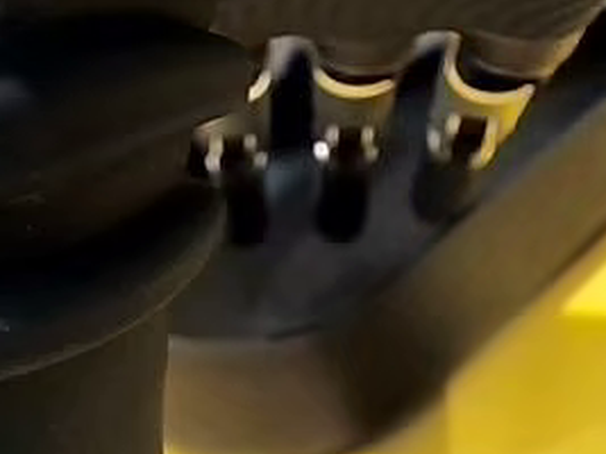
Operator: Give the depth of the point at (x=564, y=425) relative to the camera. Answer in centimetres.
Robot: 16.7 centimeters.
Operator: I'd like the distance from the camera to the point at (x=557, y=194). Answer in centimetres.
Robot: Depth: 20.5 centimeters.
Operator: Could you estimate how far the point at (x=552, y=250) is from the camera? Answer in centimetres.
Robot: It's 20.9 centimeters away.
Operator: Which sits in front relative to the camera, the point at (x=228, y=26) or the point at (x=12, y=430)?
Robot: The point at (x=12, y=430) is the nearer one.
Operator: Checking: how far is the point at (x=541, y=275) from my camera right now? Answer in centimetres.
Robot: I'd estimate 20.7 centimeters.
Operator: Looking at this photo, what's the depth of the point at (x=382, y=250)? Answer in centimetres.
Robot: Maybe 18.3 centimeters.
